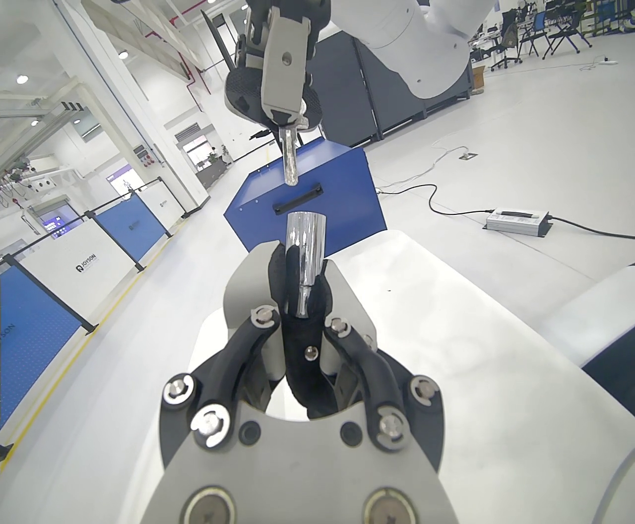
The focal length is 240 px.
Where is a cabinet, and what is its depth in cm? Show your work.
Position in the image: (342, 197)
Edges: (237, 236), (371, 175)
Size in the image = √((371 − 237)² + (236 − 175)²) = 147 px
True size ≈ 40.3 cm
Distance = focal length × true size ÷ size in the image = 240 × 40.3 ÷ 147 = 65.8 cm
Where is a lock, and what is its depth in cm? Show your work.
Position in the image: (305, 234)
Edges: (302, 297), (307, 212)
Size in the image = √((307 − 302)² + (297 − 212)²) = 85 px
True size ≈ 4.1 cm
Distance = focal length × true size ÷ size in the image = 240 × 4.1 ÷ 85 = 11.6 cm
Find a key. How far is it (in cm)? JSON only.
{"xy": [289, 161], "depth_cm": 13.4}
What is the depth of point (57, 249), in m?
2.784
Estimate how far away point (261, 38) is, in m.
0.123
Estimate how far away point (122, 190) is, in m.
5.373
